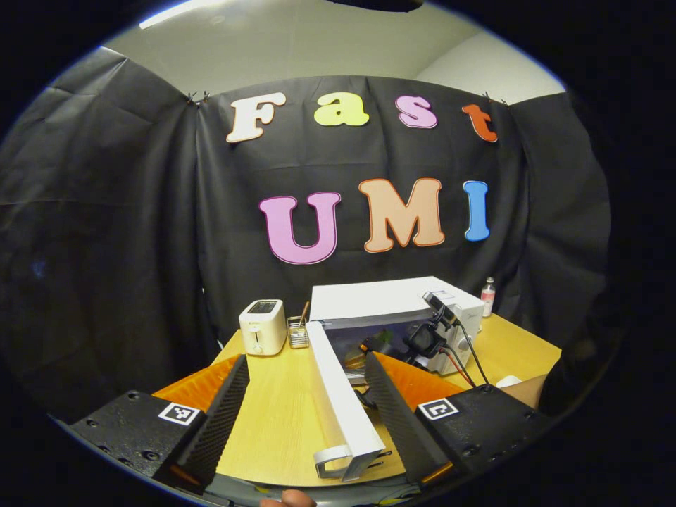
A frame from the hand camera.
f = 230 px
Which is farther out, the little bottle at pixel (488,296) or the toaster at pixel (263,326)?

Given the little bottle at pixel (488,296) and the toaster at pixel (263,326), the farther one from the lens is the little bottle.

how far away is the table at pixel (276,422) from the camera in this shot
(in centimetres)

The table at pixel (276,422) has a depth from the camera of 33.0 centimetres.

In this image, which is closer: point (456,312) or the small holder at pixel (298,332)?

Checking point (456,312) against the small holder at pixel (298,332), the one with less depth is point (456,312).

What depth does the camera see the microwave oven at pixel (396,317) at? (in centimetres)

Measured from the camera, the microwave oven at pixel (396,317) is 42.6 centimetres away.

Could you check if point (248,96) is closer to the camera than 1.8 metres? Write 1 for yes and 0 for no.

1

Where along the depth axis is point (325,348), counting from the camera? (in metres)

Measured from the camera, point (325,348) is 0.320 metres away.

